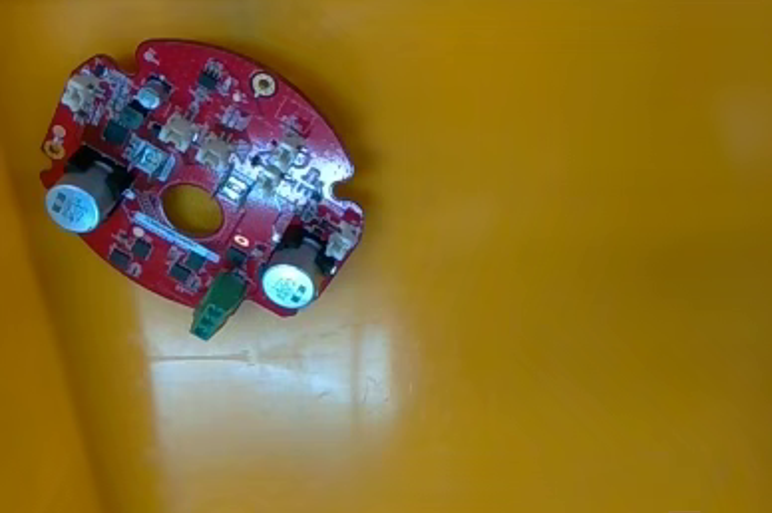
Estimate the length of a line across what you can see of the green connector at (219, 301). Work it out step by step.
Actual size: about 2.1 cm
Opposite edges: (197, 335), (237, 275)
Apparent size = sqrt((237 - 197)^2 + (335 - 275)^2) = 72 px
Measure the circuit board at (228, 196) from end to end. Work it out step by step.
Actual size: about 9.0 cm
Opposite edges: (73, 74), (331, 278)
Apparent size = sqrt((331 - 73)^2 + (278 - 74)^2) = 329 px
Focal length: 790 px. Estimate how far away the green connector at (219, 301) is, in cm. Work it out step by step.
Depth = focal length * actual size / apparent size = 790 * 2.1 / 72 = 23.0 cm
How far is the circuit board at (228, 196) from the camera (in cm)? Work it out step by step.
Depth = focal length * actual size / apparent size = 790 * 9.0 / 329 = 21.6 cm
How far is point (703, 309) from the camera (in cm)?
25.4
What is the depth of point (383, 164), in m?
0.233
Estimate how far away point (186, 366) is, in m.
0.264
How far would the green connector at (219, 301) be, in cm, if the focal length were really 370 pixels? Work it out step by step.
Depth = focal length * actual size / apparent size = 370 * 2.1 / 72 = 10.8 cm
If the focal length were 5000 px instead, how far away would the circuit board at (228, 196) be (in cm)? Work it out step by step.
Depth = focal length * actual size / apparent size = 5000 * 9.0 / 329 = 136.8 cm
